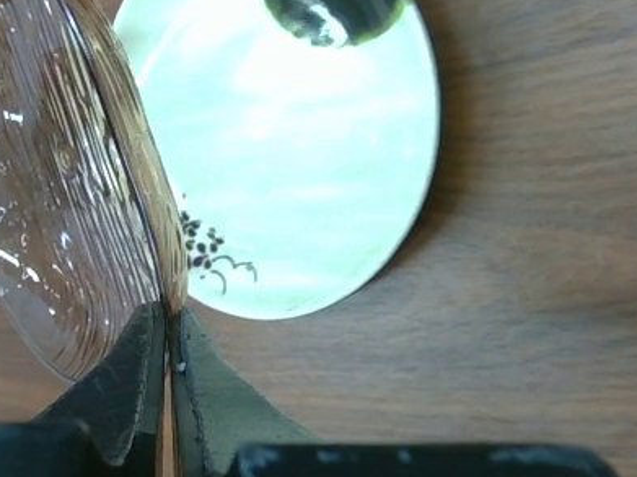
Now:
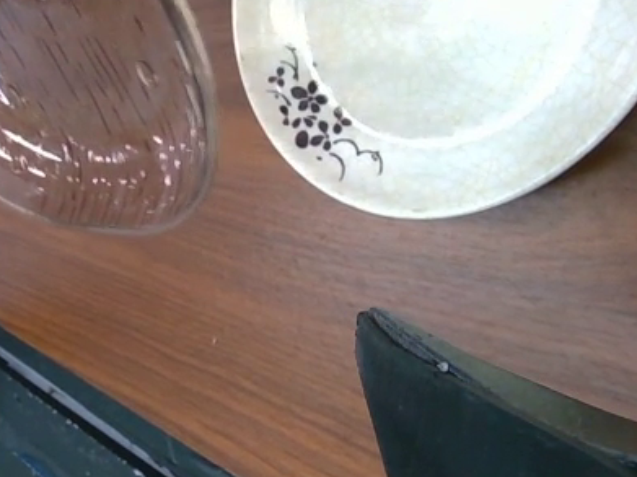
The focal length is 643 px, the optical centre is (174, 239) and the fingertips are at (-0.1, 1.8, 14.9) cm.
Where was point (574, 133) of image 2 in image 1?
[391, 222]
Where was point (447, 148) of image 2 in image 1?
[302, 251]
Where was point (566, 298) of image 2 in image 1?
[434, 363]
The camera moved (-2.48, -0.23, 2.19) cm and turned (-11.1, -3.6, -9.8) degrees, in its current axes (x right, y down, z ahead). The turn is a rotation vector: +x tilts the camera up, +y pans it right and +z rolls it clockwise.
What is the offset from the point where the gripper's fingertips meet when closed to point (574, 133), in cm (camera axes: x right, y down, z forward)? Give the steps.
Same point in image 1: (391, 222)
Lens distortion: small
Without the rotation = (391, 222) rotated by (11.1, 3.6, 9.8) degrees = (452, 137)
Shift in x = 452 - 574 = -122 px
Pixels from centre = 452 - 174 = 278 px
Depth = (focal length × move right - pixels from centre × move ahead) / shift = (643 × (-2.48) - 278 × 2.19) / (-122) = (-1594.64 - 608.82) / (-122) = -2203.46 / (-122) = 18.1 cm
Right of the camera ≈ 11.5 cm
Down from the camera ≈ -3.0 cm
Offset = (right, down, depth) - fingertips = (11.5, -3.0, 18.1) - (-0.1, 1.8, 14.9) = (11.6, -4.8, 3.2) cm
Is that point where the fingertips would close? no
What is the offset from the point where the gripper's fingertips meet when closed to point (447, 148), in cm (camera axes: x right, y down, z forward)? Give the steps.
Same point in image 1: (302, 251)
Lens distortion: small
Without the rotation = (302, 251) rotated by (11.1, 3.6, 9.8) degrees = (353, 151)
Shift in x = 353 - 447 = -94 px
Pixels from centre = 353 - 174 = 179 px
Depth = (focal length × move right - pixels from centre × move ahead) / shift = (643 × (-2.48) - 179 × 2.19) / (-94) = (-1594.64 - 392.01) / (-94) = -1986.65 / (-94) = 21.1 cm
Right of the camera = (x - centre x) × depth / focal length = (447 - 174) × 21.1 / 643 = 9.0 cm
Down from the camera = (y - centre y) × depth / focal length = (148 - 239) × 21.1 / 643 = -3.0 cm
Offset = (right, down, depth) - fingertips = (9.0, -3.0, 21.1) - (-0.1, 1.8, 14.9) = (9.1, -4.8, 6.2) cm
Is that point where the fingertips would close? no
